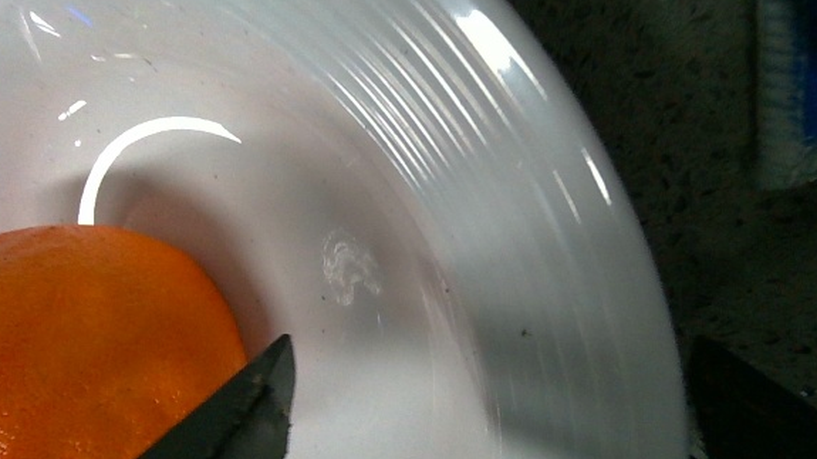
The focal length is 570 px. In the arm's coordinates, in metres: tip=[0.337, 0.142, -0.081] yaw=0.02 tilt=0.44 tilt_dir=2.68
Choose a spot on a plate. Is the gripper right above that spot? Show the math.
Plate: at (257, 71)
Where the gripper would land: (478, 348)
Offset right in the picture ≈ -0.043 m
Offset up in the picture ≈ 0.046 m
Picture right, in the arm's axes = (cos(yaw), sin(yaw)) = (cos(0.02), sin(0.02)) = (1.000, 0.020)
Picture up, in the arm's axes = (-sin(yaw), cos(yaw)) = (-0.020, 1.000)
Move = offset right · picture right + offset up · picture up = -0.043 · (1.000, 0.020) + 0.046 · (-0.020, 1.000) = (-0.044, 0.045) m
New position = tip + move = (0.337, 0.142) + (-0.044, 0.045) = (0.293, 0.187) m
Length of the move = √((-0.044)² + 0.045²) = 0.063 m
Lined up (within 0.02 m)? 0.063 ≥ 0.02, so no
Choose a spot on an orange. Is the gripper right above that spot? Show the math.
Orange: at (110, 334)
Where the gripper would land: (478, 348)
Offset right in the picture ≈ -0.067 m
Offset up in the picture ≈ -0.003 m
Picture right, in the arm's axes = (cos(yaw), sin(yaw)) = (cos(0.02), sin(0.02)) = (1.000, 0.020)
Picture up, in the arm's axes = (-sin(yaw), cos(yaw)) = (-0.020, 1.000)
Move = offset right · picture right + offset up · picture up = -0.067 · (1.000, 0.020) + (-0.003) · (-0.020, 1.000) = (-0.067, -0.004) m
New position = tip + move = (0.337, 0.142) + (-0.067, -0.004) = (0.270, 0.138) m
Length of the move = √((-0.067)² + (-0.004)²) = 0.067 m
Lined up (within 0.02 m)? 0.067 ≥ 0.02, so no
